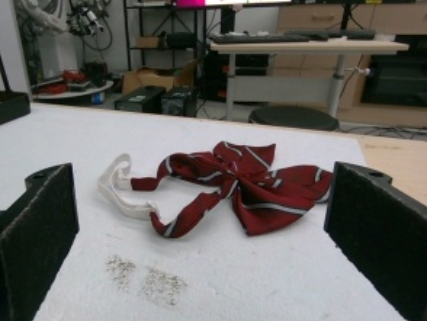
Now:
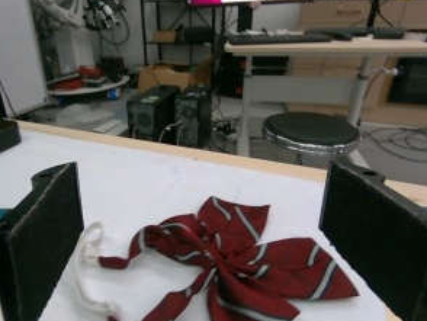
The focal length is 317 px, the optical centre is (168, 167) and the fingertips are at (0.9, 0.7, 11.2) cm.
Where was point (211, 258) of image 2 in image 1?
[233, 174]
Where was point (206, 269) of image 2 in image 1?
[230, 180]
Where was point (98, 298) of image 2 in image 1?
[138, 203]
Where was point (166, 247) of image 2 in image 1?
[189, 173]
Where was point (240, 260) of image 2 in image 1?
[256, 178]
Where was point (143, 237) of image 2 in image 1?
[169, 163]
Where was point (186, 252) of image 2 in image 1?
[210, 171]
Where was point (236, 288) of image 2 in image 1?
[258, 191]
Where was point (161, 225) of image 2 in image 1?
[185, 154]
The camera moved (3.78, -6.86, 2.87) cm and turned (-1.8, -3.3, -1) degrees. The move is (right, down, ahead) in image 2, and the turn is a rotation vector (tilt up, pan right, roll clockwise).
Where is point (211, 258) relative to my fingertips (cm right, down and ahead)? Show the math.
Match in image 1: (233, 174)
Lens distortion: small
Corrected for the turn = (233, 174) rotated by (1.8, 3.3, 1) degrees = (252, 165)
Disparity in y = 165 - 258 = -93 px
Pixels from centre = 165 - 167 = -2 px
Depth = (focal length * move down - pixels from centre * move ahead) / disparity = (317 * (-6.86) - (-2) * 2.87) / (-93) = (-2174.62 - (-5.74)) / (-93) = -2168.88 / (-93) = 23.3 cm
Right of the camera = (x - centre x) * depth / focal length = (211 - 168) * 23.3 / 317 = 3.2 cm
Down from the camera = (y - centre y) * depth / focal length = (258 - 167) * 23.3 / 317 = 6.7 cm
Offset = (right, down, depth) - fingertips = (3.2, 6.7, 23.3) - (0.9, 0.7, 11.2) = (2.3, 6.0, 12.1) cm
Between the fingers? no
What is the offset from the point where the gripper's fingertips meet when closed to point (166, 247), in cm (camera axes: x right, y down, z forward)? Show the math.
Match in image 1: (189, 173)
Lens distortion: small
Corrected for the turn = (189, 173) rotated by (1.8, 3.3, 1) degrees = (207, 164)
Disparity in y = 164 - 247 = -83 px
Pixels from centre = 164 - 167 = -3 px
Depth = (focal length * move down - pixels from centre * move ahead) / disparity = (317 * (-6.86) - (-3) * 2.87) / (-83) = (-2174.62 - (-8.61)) / (-83) = -2166.01 / (-83) = 26.1 cm
Right of the camera = (x - centre x) * depth / focal length = (166 - 168) * 26.1 / 317 = -0.2 cm
Down from the camera = (y - centre y) * depth / focal length = (247 - 167) * 26.1 / 317 = 6.6 cm
Offset = (right, down, depth) - fingertips = (-0.2, 6.6, 26.1) - (0.9, 0.7, 11.2) = (-1.1, 5.9, 14.9) cm
Between the fingers? no
